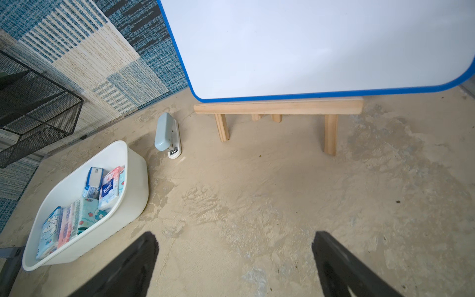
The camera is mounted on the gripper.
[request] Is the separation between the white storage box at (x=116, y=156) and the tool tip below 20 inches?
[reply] Yep
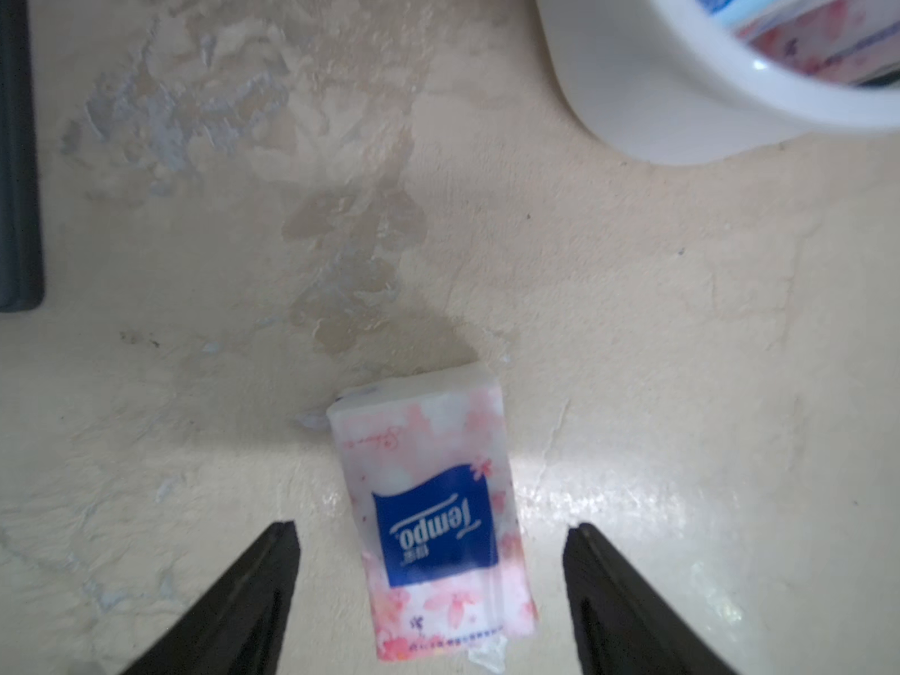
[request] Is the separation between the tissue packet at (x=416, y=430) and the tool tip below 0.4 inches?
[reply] Nope
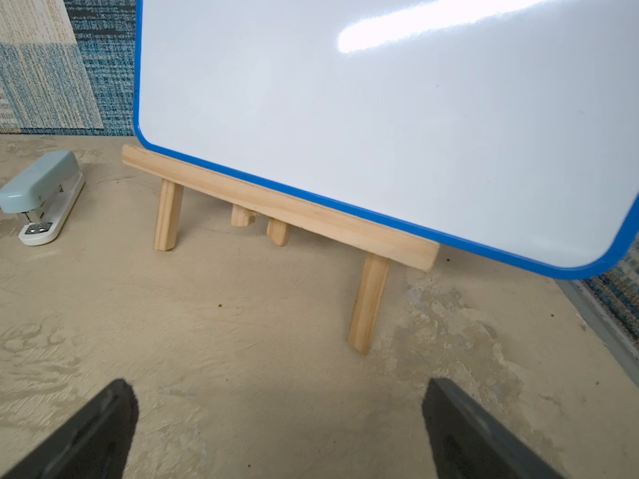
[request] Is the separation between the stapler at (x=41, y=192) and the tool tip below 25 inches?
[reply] Yep
